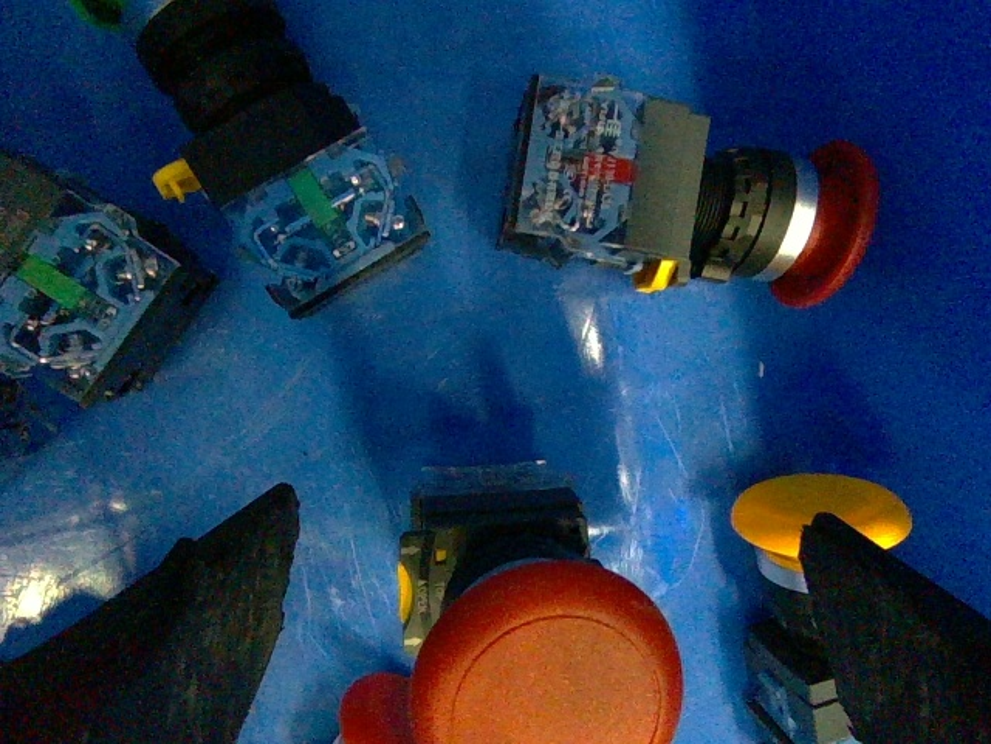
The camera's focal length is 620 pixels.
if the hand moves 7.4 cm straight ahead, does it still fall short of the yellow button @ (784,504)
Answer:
no
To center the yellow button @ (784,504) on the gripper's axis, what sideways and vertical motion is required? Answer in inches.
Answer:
right by 2.4 in / down by 1.2 in
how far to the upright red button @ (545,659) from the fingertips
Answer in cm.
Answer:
2.7 cm
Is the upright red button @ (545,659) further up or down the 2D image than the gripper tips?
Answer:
down
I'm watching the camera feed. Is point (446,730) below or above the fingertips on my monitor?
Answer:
below
